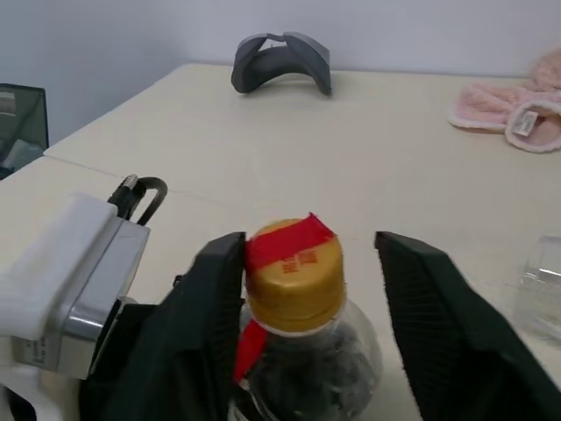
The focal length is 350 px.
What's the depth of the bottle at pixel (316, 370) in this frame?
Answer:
Around 11.2 centimetres.
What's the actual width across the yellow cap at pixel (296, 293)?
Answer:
2.7 centimetres
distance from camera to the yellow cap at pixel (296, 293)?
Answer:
Somewhere near 8.7 centimetres.
